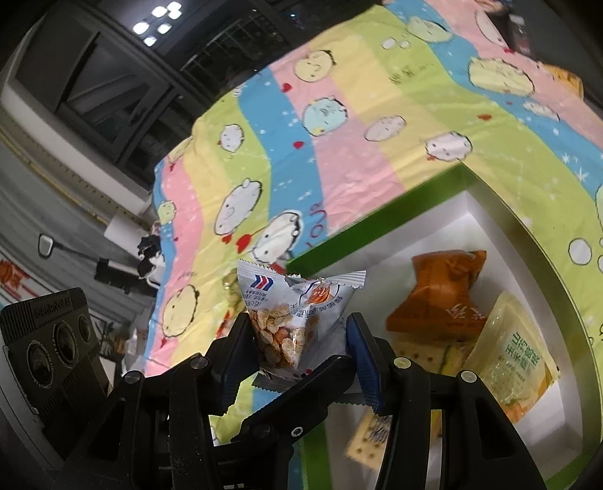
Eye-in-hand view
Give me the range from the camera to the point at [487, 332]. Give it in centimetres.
11.4 centimetres.

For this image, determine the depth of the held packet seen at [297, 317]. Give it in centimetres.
9.4 centimetres.

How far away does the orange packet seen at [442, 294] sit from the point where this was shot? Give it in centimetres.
13.9 centimetres.

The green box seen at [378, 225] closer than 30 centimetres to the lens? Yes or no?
Yes.

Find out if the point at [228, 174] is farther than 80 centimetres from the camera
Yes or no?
No.

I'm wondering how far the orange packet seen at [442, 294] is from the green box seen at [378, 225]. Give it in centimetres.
9.1 centimetres.

